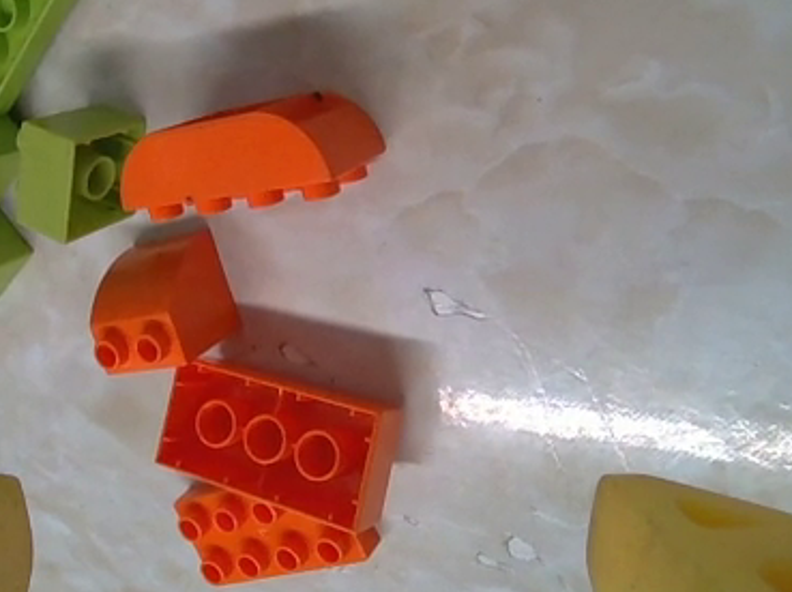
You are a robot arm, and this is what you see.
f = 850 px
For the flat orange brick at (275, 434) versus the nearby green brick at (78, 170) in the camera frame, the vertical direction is down.
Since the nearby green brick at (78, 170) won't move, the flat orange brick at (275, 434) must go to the left in the image to meet it.
